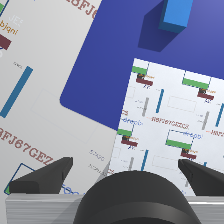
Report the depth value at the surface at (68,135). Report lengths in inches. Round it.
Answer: 10
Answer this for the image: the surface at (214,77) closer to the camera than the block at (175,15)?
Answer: No
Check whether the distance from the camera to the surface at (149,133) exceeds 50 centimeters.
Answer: No
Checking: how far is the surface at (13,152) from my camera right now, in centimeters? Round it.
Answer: 26
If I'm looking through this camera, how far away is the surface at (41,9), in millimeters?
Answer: 238
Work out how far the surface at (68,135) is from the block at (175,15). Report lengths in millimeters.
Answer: 221
